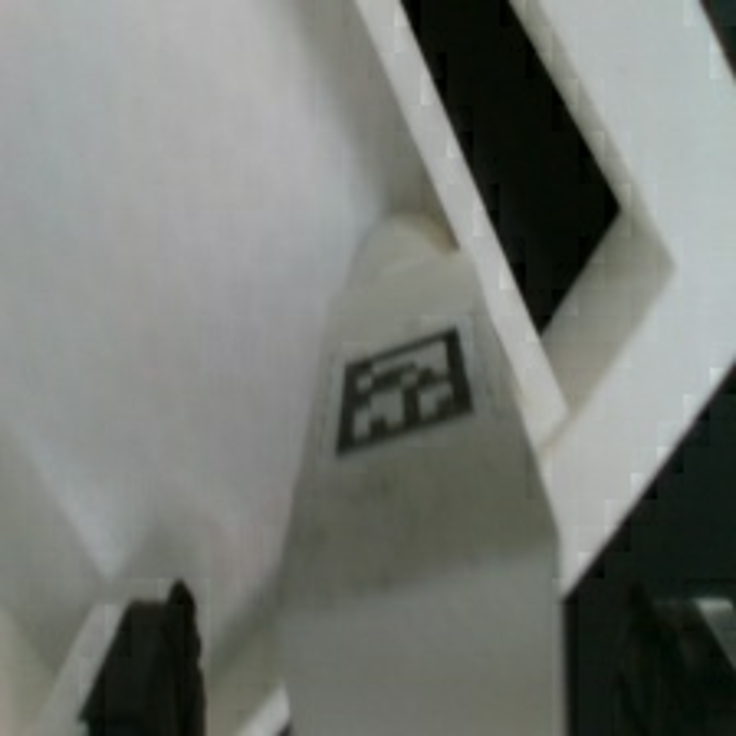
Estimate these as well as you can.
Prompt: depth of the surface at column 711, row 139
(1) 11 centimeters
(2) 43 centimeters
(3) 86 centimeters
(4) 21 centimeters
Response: (1)

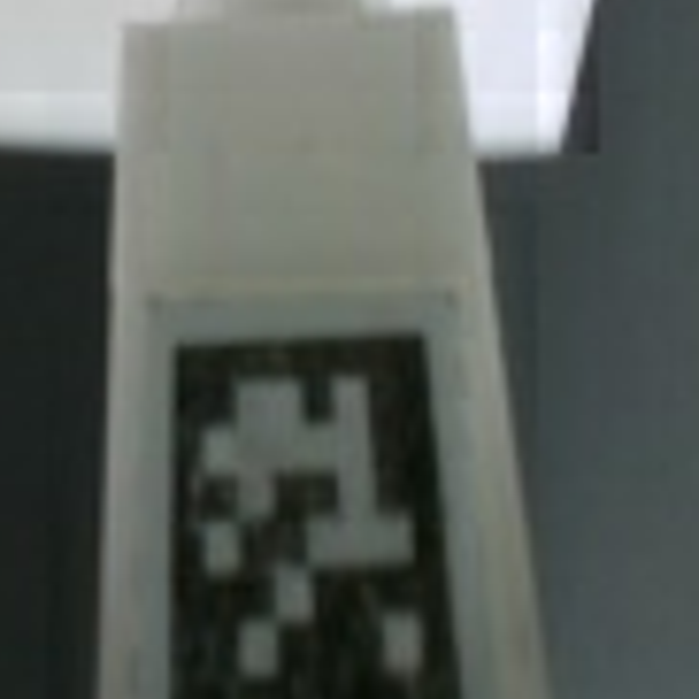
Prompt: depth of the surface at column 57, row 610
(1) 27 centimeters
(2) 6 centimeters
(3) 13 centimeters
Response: (1)

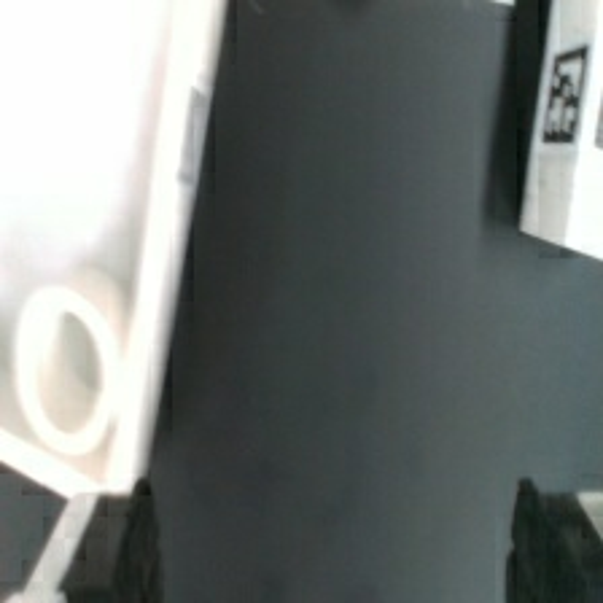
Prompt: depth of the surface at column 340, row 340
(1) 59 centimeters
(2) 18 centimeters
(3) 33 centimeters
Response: (2)

